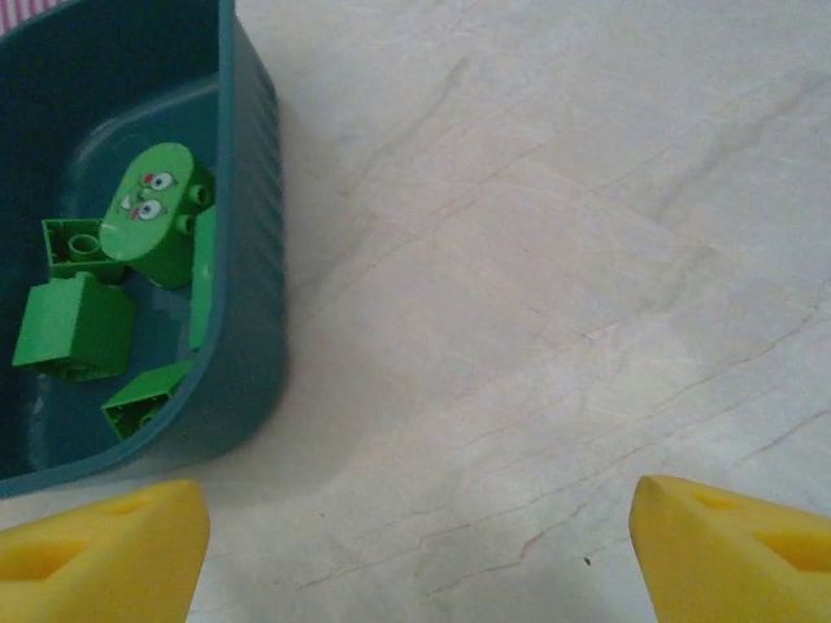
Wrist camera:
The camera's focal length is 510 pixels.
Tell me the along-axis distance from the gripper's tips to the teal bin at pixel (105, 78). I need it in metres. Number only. 0.246
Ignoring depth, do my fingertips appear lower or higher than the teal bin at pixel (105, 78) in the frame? lower
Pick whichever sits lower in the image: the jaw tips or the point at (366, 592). the point at (366, 592)
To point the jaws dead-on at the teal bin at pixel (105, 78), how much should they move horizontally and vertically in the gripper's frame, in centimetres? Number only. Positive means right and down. [-17.4, -6.6]
